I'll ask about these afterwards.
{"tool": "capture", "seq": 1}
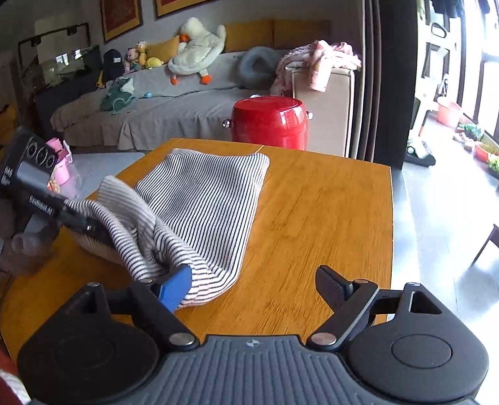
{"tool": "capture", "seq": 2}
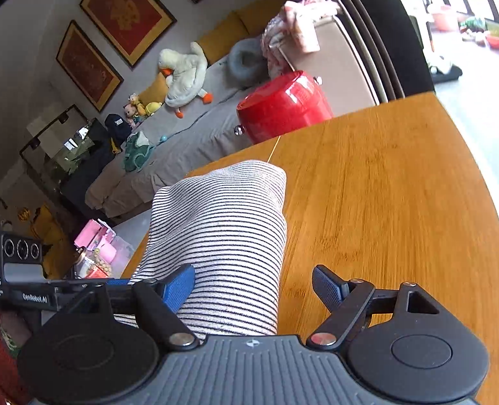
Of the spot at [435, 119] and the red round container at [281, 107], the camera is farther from the red round container at [281, 107].
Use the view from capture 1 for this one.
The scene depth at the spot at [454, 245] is 85.7 cm.
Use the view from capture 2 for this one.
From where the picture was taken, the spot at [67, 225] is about 231.5 cm away.
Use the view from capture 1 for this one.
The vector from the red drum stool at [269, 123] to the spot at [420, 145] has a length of 149.8 cm.
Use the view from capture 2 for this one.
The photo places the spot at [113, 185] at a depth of 208.5 cm.
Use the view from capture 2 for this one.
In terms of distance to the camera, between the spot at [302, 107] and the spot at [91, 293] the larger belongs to the spot at [302, 107].
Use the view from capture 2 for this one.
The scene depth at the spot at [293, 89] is 55.9 cm.
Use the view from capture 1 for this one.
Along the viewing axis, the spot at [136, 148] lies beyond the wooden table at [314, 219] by 113.7 cm.
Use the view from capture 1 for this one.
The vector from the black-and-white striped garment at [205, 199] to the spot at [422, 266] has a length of 98.6 cm.
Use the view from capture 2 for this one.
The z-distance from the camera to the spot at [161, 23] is 144.3 cm.
